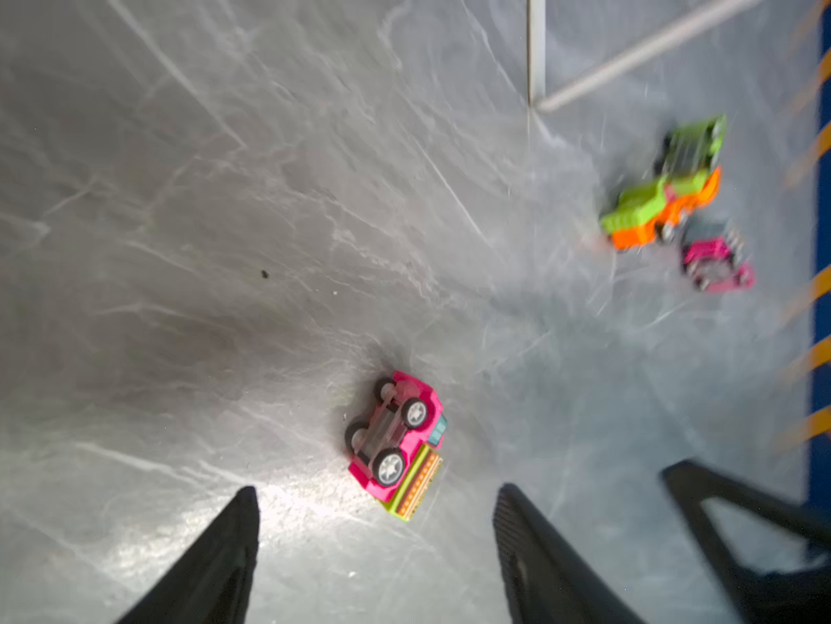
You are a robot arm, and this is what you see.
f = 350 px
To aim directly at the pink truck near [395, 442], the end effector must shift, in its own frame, down.
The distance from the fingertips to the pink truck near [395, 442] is 5 centimetres.
